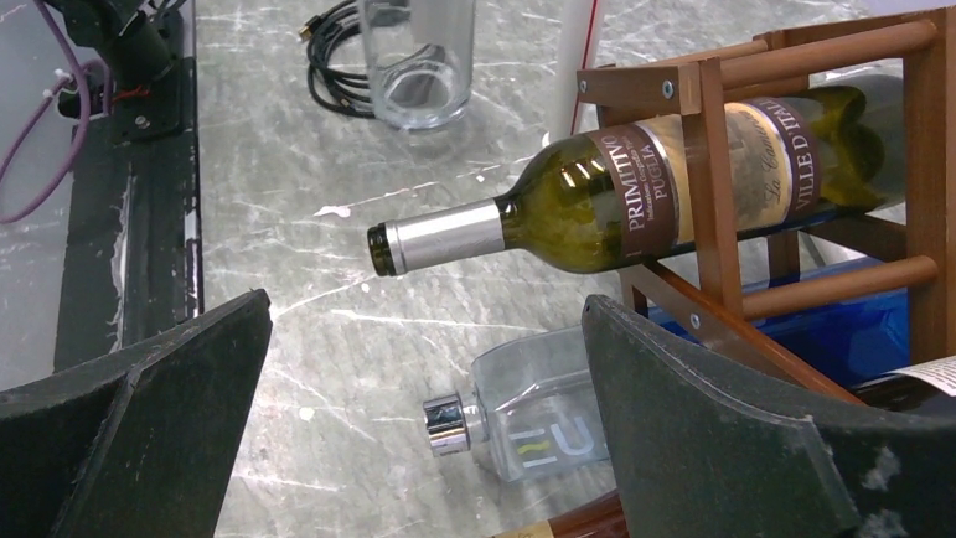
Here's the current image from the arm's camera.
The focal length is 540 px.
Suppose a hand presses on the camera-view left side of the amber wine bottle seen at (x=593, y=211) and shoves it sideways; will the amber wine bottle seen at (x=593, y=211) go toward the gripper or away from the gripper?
Away from the gripper

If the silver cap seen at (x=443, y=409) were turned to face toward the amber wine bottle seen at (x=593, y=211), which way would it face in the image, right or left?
Right

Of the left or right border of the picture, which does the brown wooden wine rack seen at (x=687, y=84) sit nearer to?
Right

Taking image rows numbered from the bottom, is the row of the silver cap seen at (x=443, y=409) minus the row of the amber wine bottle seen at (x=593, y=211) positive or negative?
Negative

